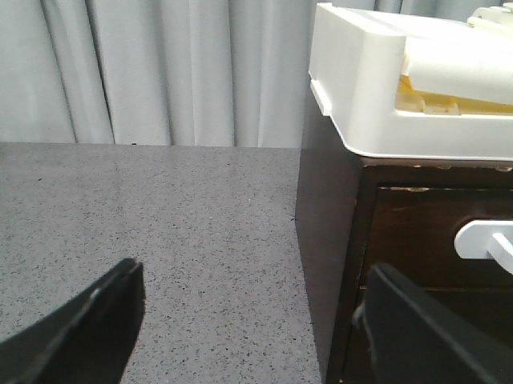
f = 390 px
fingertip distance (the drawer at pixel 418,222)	17.1 centimeters
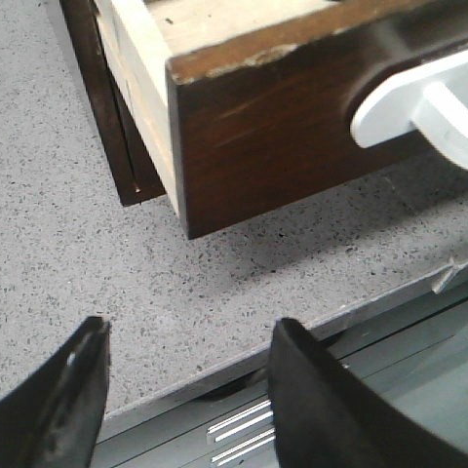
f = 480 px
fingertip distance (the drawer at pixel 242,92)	6.5 centimeters
